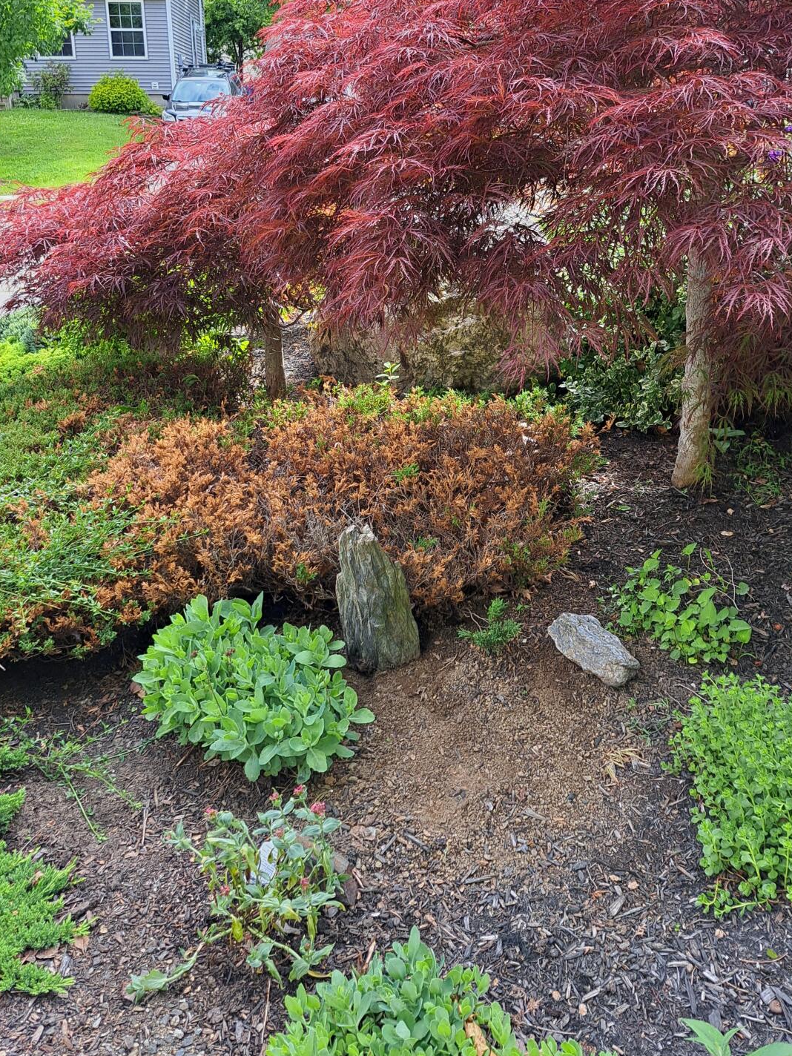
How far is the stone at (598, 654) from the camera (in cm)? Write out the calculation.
Edge pixels: (557, 617), (630, 679)
True span ≈ 26.3 cm
Apparent span = √((630 - 557)² + (679 - 617)²) = 96 px
Focal length ≈ 1030 px
Distance = focal length · true span / apparent span = 1030 · 26.3 / 96 = 282.2 cm
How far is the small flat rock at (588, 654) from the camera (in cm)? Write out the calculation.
Edge pixels: (557, 617), (629, 679)
True span ≈ 26.3 cm
Apparent span = √((629 - 557)² + (679 - 617)²) = 95 px
Distance = focal length · true span / apparent span = 1030 · 26.3 / 95 = 285.1 cm
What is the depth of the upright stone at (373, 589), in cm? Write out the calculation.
Edge pixels: (357, 525), (387, 669)
True span ≈ 39.5 cm
Apparent span = √((387 - 357)² + (669 - 525)²) = 147 px
Distance = focal length · true span / apparent span = 1030 · 39.5 / 147 = 276.8 cm
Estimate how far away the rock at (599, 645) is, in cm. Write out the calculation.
Edge pixels: (558, 616), (630, 679)
True span ≈ 26.3 cm
Apparent span = √((630 - 558)² + (679 - 616)²) = 96 px
Distance = focal length · true span / apparent span = 1030 · 26.3 / 96 = 282.2 cm
